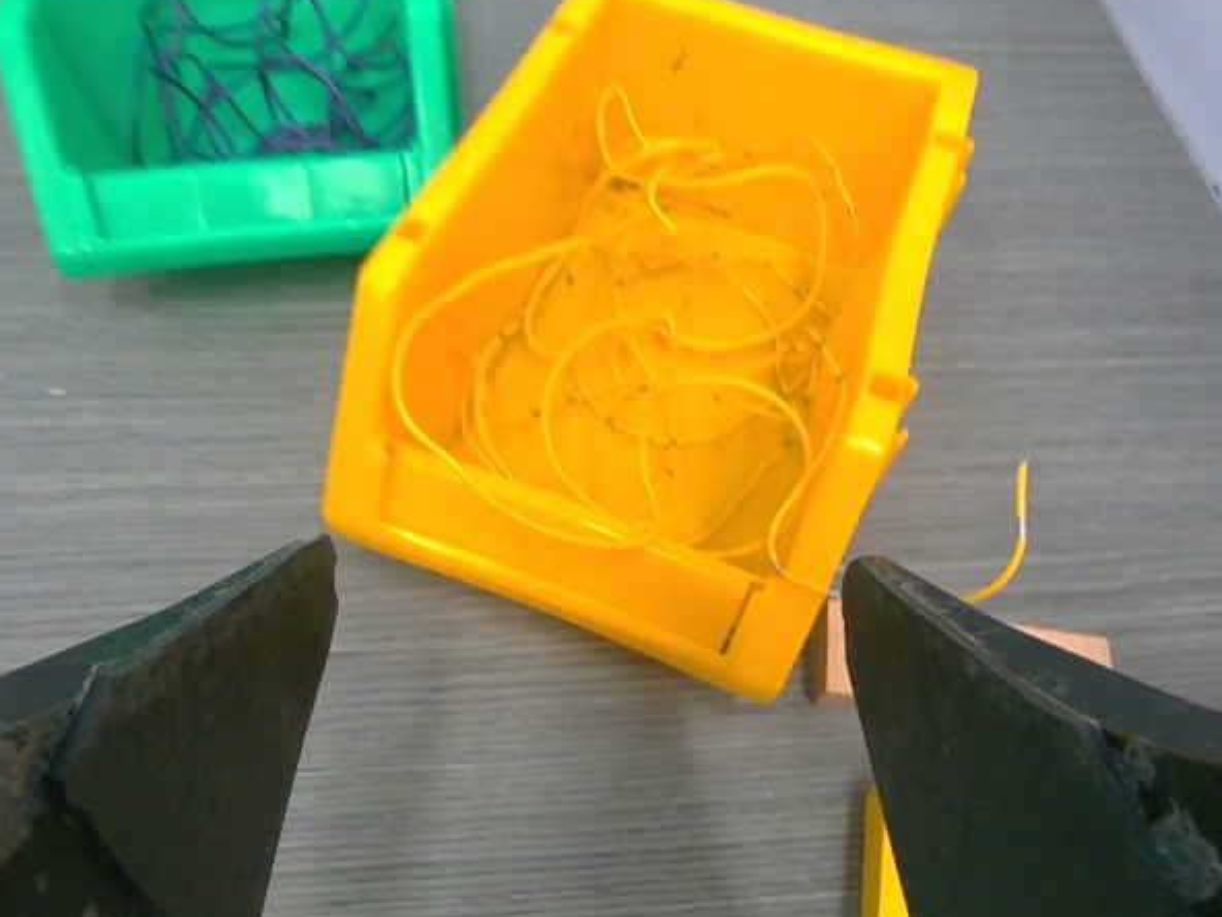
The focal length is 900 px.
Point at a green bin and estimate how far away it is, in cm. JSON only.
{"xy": [236, 188], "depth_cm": 26.0}
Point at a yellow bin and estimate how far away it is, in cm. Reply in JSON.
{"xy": [548, 538], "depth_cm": 20.9}
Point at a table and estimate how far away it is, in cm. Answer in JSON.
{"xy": [29, 447], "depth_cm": 26.0}
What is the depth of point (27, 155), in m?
0.247
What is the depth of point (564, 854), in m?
0.211
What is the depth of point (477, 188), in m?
0.221
